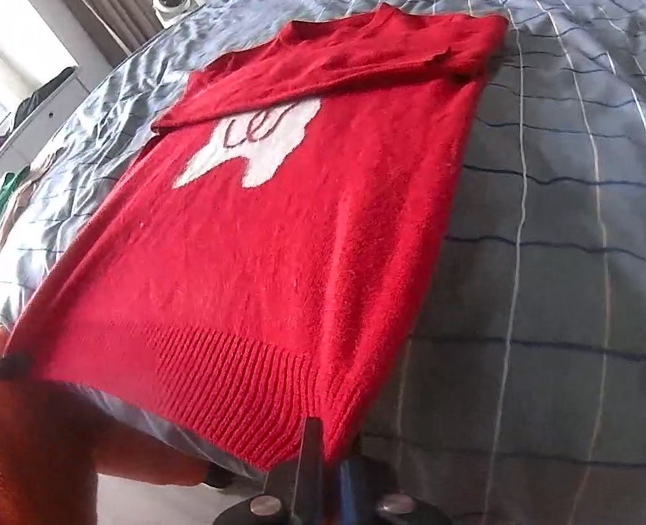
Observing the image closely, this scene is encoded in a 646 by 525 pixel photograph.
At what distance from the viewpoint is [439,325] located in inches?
6.58

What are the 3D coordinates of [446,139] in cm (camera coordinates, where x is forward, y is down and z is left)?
(21.5, -7.6, -7.2)

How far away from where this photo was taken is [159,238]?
0.271 m

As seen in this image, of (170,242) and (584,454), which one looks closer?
(584,454)

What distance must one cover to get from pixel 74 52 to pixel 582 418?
8.770 feet

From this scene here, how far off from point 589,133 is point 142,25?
261.2 cm

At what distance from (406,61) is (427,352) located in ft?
0.818

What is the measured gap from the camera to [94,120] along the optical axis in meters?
0.662

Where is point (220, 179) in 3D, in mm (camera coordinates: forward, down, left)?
(283, -65, 78)

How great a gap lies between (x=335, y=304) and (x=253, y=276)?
2.39 inches

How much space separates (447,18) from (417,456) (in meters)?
0.438

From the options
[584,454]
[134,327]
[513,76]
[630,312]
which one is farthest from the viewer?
[513,76]

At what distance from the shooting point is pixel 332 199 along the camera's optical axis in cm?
21.7

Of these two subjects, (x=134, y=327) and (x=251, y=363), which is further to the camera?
(x=134, y=327)

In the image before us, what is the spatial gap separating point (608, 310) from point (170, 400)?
0.218 meters

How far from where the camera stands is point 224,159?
0.300m

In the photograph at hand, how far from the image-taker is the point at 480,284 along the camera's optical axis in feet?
0.560

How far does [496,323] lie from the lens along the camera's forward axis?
0.158 meters

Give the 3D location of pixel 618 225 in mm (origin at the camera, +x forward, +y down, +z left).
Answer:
(159, -28, -155)

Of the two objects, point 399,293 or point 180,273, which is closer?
point 399,293

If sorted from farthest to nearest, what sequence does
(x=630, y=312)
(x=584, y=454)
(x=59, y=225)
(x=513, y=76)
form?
(x=59, y=225)
(x=513, y=76)
(x=630, y=312)
(x=584, y=454)

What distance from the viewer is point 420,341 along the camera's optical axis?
0.166 meters

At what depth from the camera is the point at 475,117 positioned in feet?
0.781
